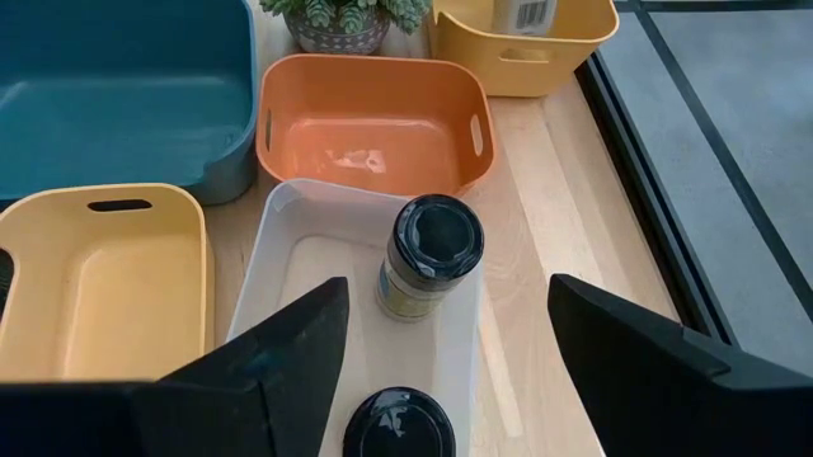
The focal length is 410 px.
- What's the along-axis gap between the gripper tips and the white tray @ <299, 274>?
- Close to 15.9 centimeters.
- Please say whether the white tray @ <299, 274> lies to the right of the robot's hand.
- No.
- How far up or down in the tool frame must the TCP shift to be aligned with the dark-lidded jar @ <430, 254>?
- It's 2.4 centimeters down.
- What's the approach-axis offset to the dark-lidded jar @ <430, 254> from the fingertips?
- 8.0 centimeters forward.
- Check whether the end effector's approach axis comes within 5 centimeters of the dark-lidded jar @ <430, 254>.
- Yes.
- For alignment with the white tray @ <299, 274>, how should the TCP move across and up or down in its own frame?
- It's 8.6 centimeters left and 7.6 centimeters down.
